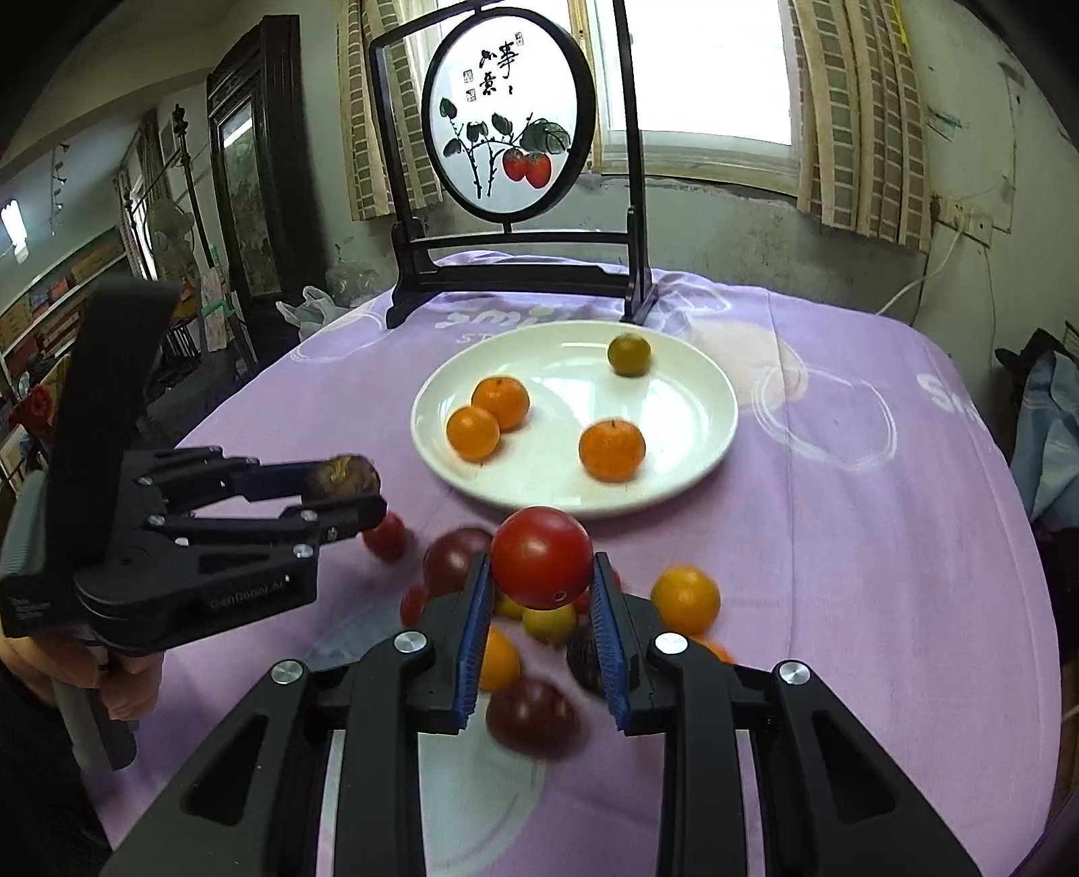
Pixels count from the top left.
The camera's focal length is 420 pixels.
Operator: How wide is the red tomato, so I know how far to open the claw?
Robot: 0.03m.
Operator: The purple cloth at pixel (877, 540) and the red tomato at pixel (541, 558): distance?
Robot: 0.25m.
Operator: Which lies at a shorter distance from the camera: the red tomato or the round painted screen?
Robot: The red tomato.
